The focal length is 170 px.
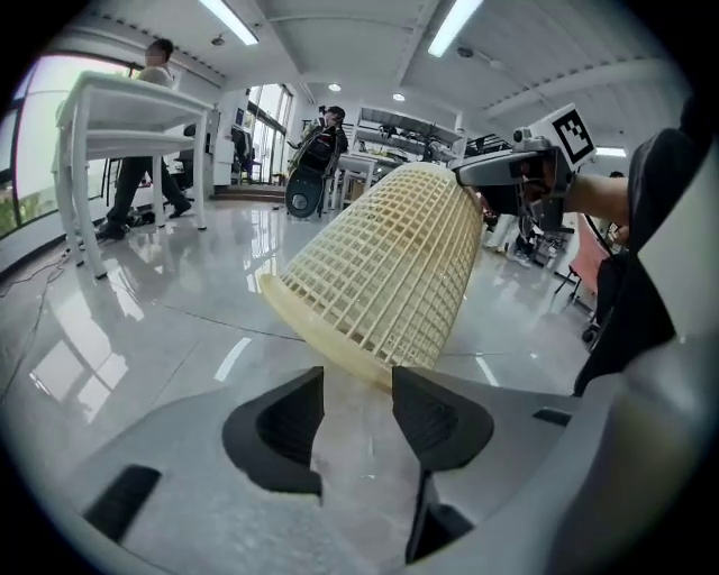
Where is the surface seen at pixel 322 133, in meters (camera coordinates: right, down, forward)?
(-0.313, -1.322, 1.175)

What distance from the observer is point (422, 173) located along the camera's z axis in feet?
0.61

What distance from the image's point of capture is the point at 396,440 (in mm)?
195

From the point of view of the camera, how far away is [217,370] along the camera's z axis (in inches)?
8.79

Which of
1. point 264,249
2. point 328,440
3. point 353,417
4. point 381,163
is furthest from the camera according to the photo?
point 381,163

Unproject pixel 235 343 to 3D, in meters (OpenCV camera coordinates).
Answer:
(-0.242, 0.115, 0.281)

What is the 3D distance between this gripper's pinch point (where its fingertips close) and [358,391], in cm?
19.8

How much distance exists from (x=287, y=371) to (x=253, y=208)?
2256 millimetres

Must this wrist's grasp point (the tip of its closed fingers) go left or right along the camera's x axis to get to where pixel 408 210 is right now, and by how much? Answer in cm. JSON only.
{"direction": "right", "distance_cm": 4.2}

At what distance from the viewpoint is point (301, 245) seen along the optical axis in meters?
0.84

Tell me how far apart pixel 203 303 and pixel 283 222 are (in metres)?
1.09

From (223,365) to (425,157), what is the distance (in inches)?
130.35

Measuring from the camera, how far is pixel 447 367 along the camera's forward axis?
32.5cm

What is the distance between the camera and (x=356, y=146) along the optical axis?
2.46m

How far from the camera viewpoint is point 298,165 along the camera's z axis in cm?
124.8

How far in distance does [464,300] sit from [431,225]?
594mm

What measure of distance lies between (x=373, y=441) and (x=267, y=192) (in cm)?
372.7

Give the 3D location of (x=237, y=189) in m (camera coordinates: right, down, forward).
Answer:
(-2.540, -2.002, 2.844)

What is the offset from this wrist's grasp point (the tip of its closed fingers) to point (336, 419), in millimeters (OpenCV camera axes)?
(-41, 148, 103)

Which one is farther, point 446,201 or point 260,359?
point 260,359

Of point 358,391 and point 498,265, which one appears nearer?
point 358,391

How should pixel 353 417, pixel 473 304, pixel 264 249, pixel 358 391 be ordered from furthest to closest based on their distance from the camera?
pixel 264 249 → pixel 473 304 → pixel 358 391 → pixel 353 417

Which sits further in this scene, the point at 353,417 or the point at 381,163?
the point at 381,163

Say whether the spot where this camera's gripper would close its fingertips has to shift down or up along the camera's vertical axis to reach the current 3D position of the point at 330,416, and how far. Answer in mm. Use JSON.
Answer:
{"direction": "down", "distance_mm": 144}

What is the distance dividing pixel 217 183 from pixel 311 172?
3126 mm

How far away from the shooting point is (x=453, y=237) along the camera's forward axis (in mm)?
167

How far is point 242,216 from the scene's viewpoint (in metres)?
1.34
